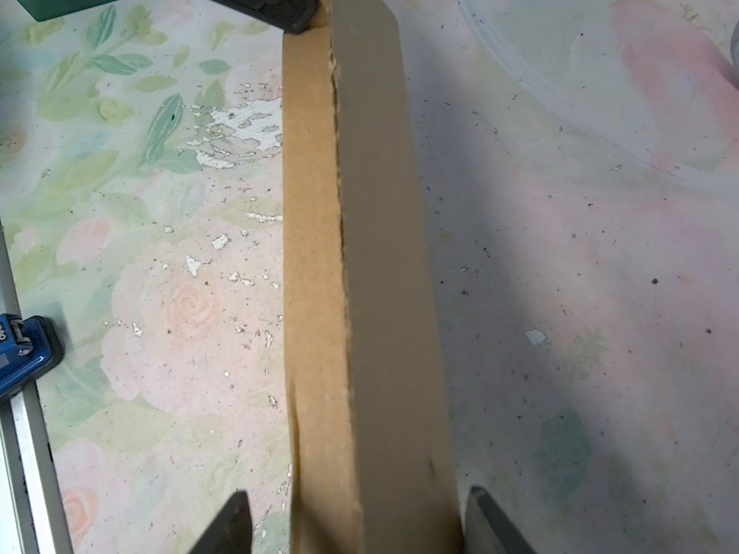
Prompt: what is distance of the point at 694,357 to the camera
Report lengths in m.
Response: about 0.258 m

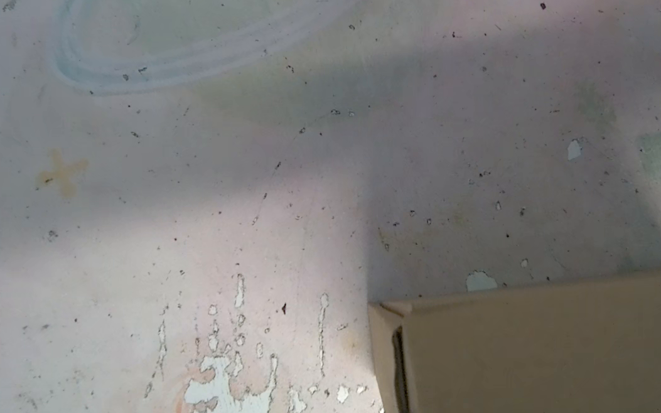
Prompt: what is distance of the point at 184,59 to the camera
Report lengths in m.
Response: about 0.255 m

